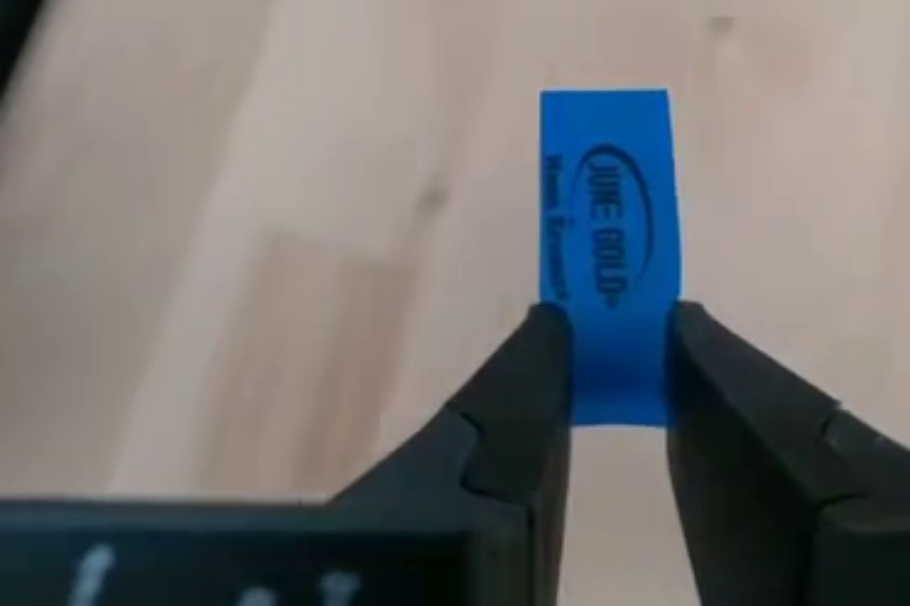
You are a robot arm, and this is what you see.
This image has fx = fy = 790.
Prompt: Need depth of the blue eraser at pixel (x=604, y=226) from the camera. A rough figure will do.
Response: It's 11 cm away.

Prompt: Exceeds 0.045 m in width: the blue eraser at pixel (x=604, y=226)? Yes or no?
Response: no

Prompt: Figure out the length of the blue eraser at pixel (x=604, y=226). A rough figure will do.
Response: It comes to about 5 cm.

